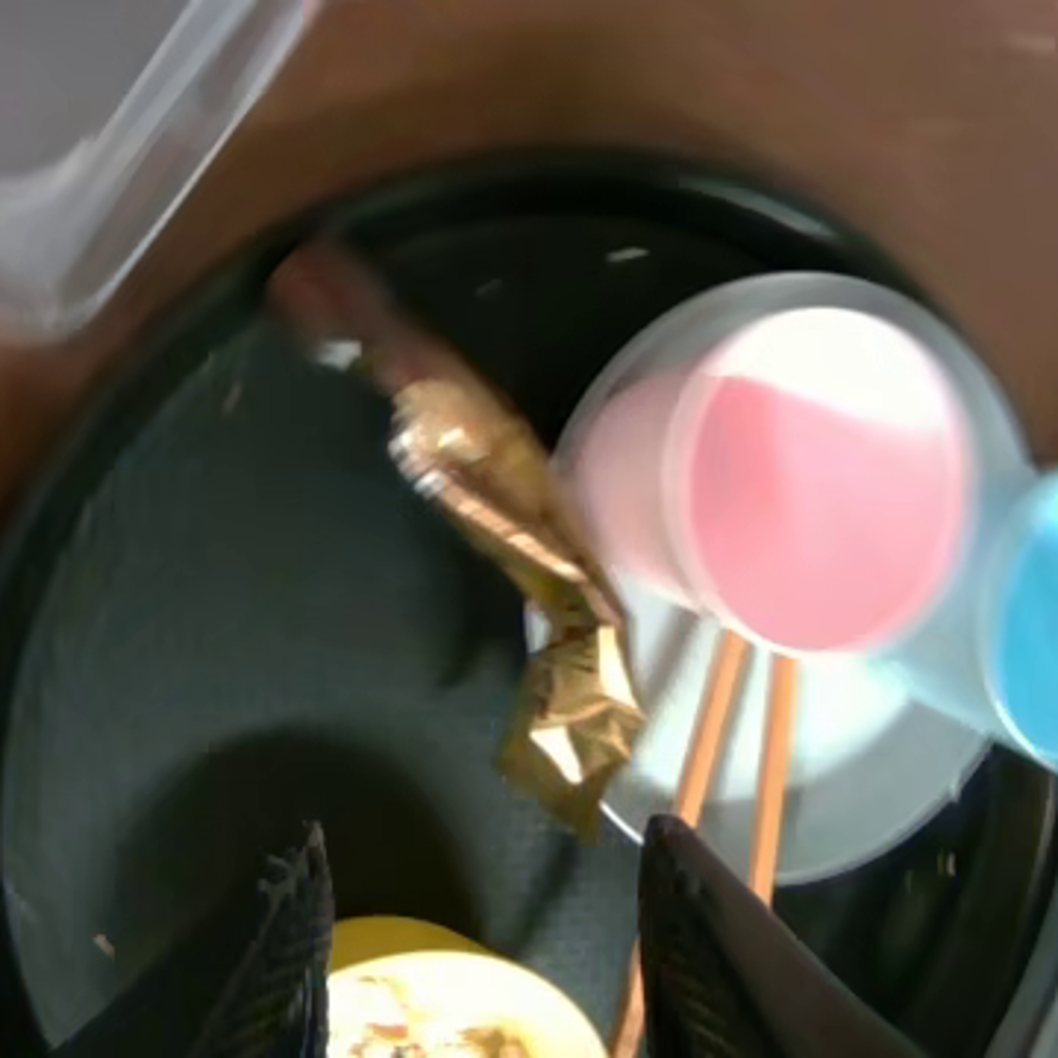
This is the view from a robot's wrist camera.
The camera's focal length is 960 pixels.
I need the width of the pink cup at (774, 465). Measure in mm.
86 mm wide.
